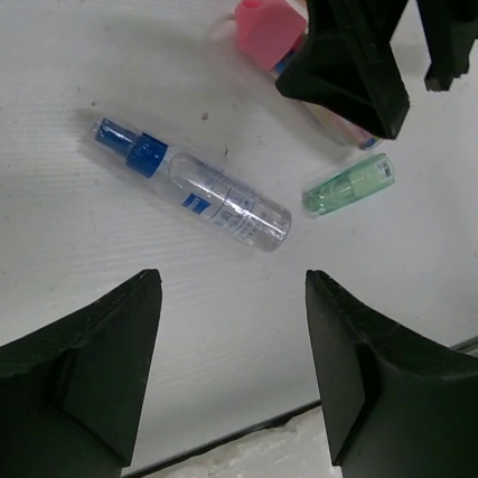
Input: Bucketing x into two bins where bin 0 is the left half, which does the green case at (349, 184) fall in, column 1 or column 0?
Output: column 1
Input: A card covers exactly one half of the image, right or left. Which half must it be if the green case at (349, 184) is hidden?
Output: right
